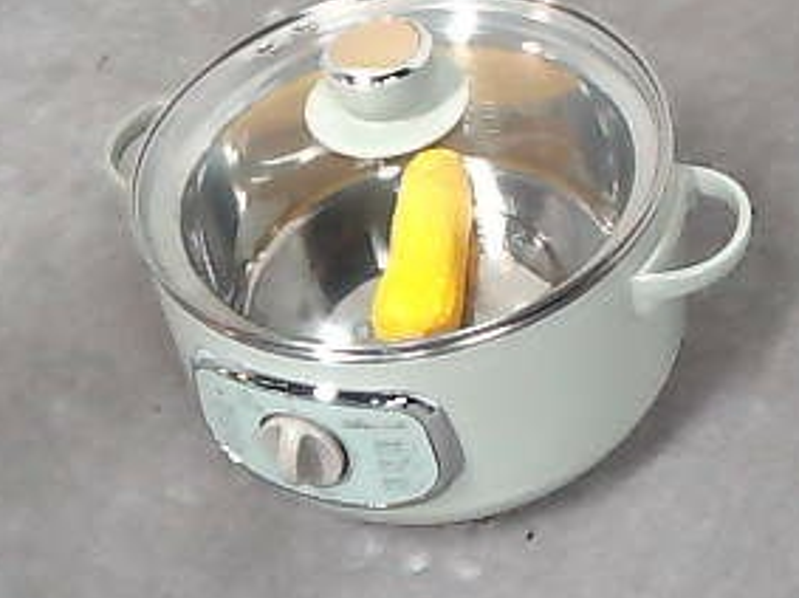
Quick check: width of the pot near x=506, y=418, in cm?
I'd put it at 23.0 cm.
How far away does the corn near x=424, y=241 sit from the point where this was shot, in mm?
599 mm from the camera.
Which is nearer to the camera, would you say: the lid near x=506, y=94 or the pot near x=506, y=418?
The pot is the nearer one.
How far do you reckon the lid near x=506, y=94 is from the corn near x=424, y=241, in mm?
81 mm or so.
